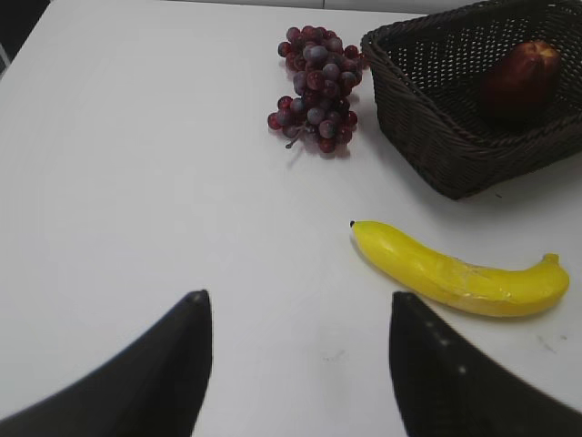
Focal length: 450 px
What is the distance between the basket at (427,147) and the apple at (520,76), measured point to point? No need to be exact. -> about 14 cm
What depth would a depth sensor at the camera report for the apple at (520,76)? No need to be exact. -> about 45 cm
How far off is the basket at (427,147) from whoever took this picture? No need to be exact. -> about 40 cm
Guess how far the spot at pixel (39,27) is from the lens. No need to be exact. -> about 57 cm
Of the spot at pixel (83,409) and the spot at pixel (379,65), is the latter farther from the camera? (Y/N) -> Y
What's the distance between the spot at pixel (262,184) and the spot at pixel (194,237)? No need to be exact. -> about 9 cm
